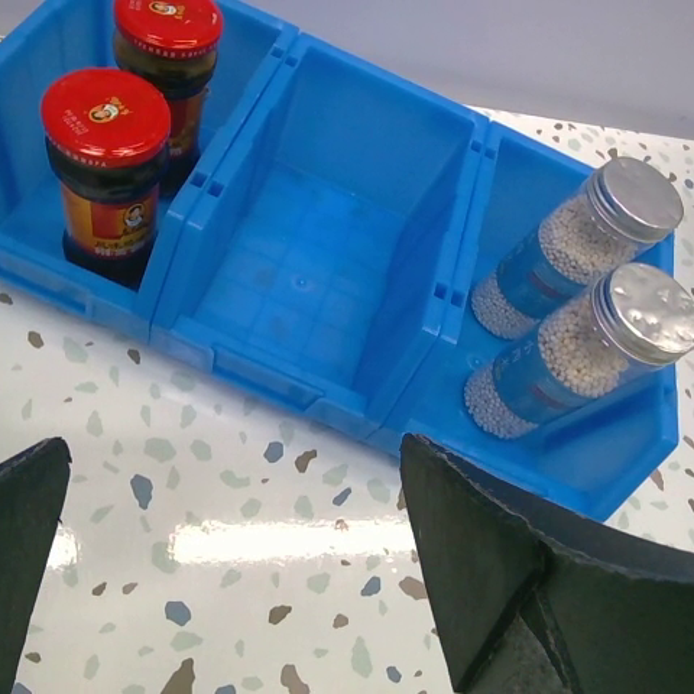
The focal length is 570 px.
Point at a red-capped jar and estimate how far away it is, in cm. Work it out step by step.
Pixel: (104, 116)
Edges: (58, 177), (162, 177)
Apparent span = 162 - 58 = 104 px
Actual span ≈ 5.5 cm
Depth = focal length · actual span / apparent span = 570 · 5.5 / 104 = 30.1 cm
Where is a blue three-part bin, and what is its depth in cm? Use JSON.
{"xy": [346, 206], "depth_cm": 48.5}
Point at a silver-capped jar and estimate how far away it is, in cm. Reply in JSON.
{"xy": [631, 324], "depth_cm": 28.9}
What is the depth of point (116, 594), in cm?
31.7
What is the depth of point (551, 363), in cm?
34.0
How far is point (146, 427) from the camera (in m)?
0.364
